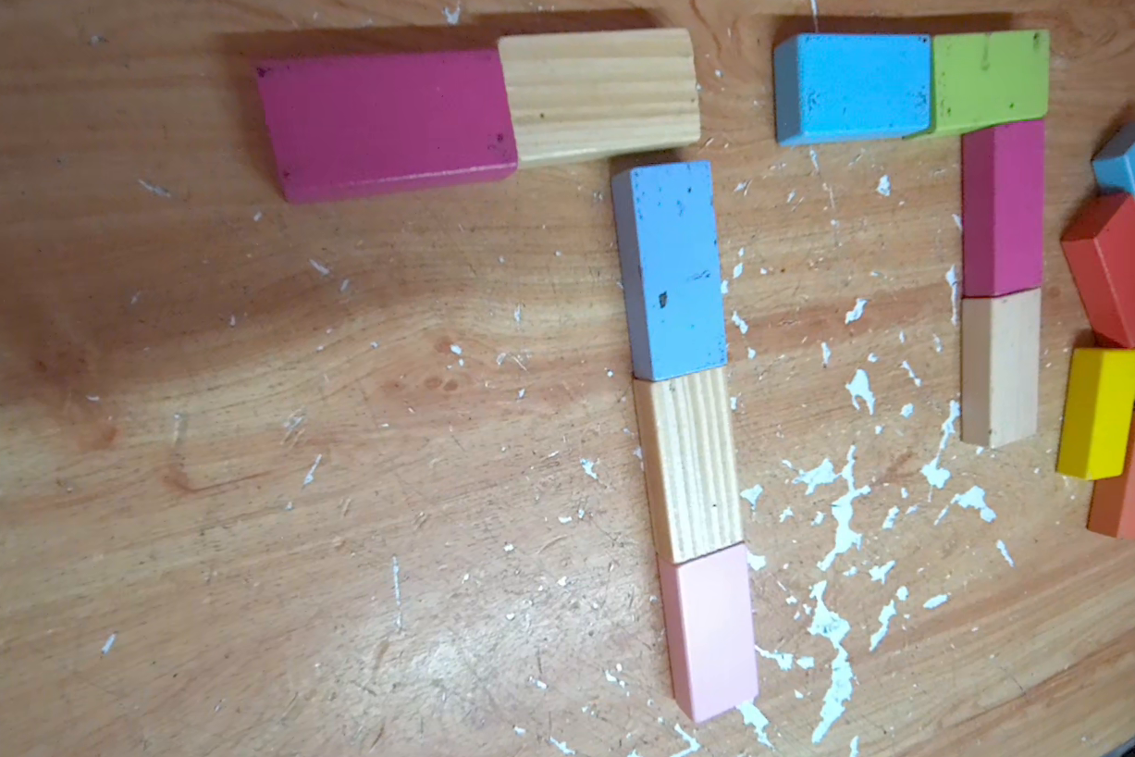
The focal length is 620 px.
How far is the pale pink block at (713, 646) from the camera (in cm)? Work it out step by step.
Real size ≈ 5.9 cm
Edges: (702, 557), (721, 712)
Size in the image = √((721 − 702)² + (712 − 557)²) = 156 px
Depth = focal length × real size ÷ size in the image = 620 × 5.9 ÷ 156 = 23.4 cm
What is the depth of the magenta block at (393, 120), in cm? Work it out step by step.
Real size ≈ 5.9 cm
Edges: (271, 134), (508, 108)
Size in the image = √((508 − 271)² + (134 − 108)²) = 238 px
Depth = focal length × real size ÷ size in the image = 620 × 5.9 ÷ 238 = 15.4 cm
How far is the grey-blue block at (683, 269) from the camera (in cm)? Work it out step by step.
Real size ≈ 3.2 cm
Edges: (621, 276), (720, 266)
Size in the image = √((720 − 621)² + (276 − 266)²) = 100 px
Depth = focal length × real size ÷ size in the image = 620 × 3.2 ÷ 100 = 19.8 cm
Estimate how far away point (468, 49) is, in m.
0.173
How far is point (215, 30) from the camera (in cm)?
15.1
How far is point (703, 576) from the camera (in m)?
0.219
